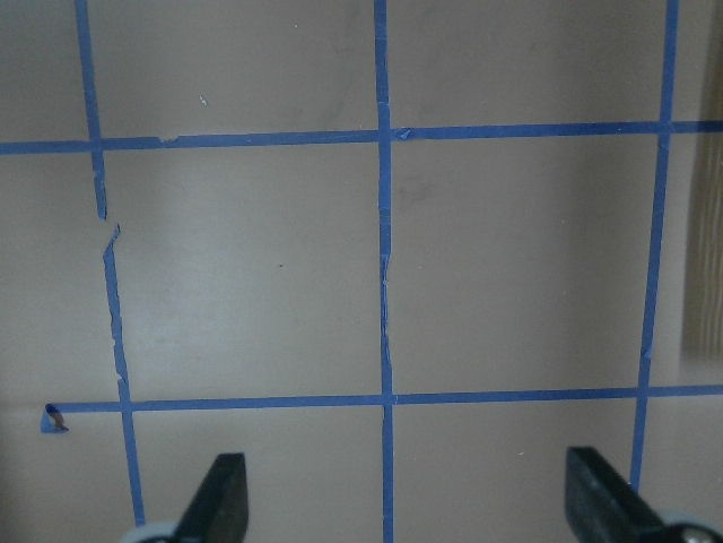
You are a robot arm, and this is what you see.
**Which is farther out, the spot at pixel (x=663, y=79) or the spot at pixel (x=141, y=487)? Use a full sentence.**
As for the spot at pixel (x=663, y=79) and the spot at pixel (x=141, y=487), the farther away is the spot at pixel (x=141, y=487).

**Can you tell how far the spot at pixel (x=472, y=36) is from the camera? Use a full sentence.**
The photo places the spot at pixel (x=472, y=36) at a depth of 0.431 meters.

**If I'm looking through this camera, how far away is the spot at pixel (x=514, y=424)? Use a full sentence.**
The distance between the lens and the spot at pixel (x=514, y=424) is 0.500 meters.

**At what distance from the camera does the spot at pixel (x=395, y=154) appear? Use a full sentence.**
Looking through the camera, the spot at pixel (x=395, y=154) is about 0.450 meters away.

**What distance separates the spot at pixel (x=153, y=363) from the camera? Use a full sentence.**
From the viewpoint of this photo, the spot at pixel (x=153, y=363) is 0.486 meters away.

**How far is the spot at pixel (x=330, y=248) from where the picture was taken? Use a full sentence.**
Along the camera's viewing axis, the spot at pixel (x=330, y=248) is 0.466 meters out.

